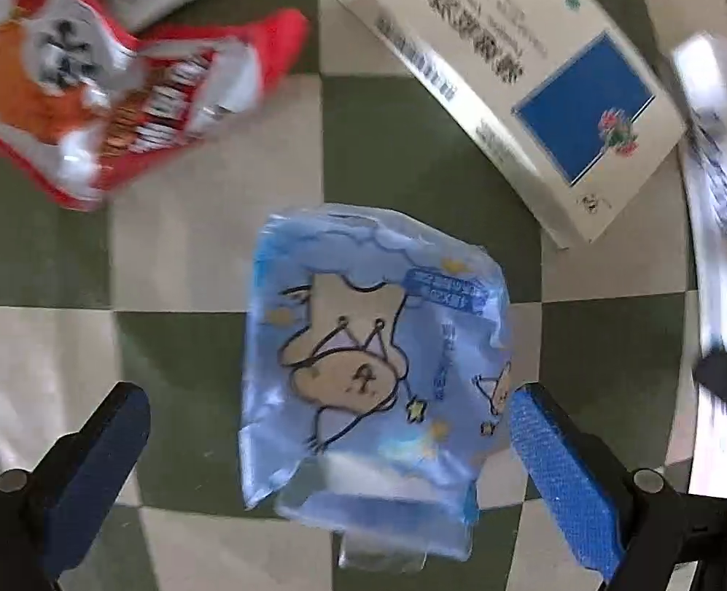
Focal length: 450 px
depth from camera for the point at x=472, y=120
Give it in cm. ~13.6 cm
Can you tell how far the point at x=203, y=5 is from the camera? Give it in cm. ~13.2 cm
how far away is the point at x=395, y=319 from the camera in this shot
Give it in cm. ~12.0 cm
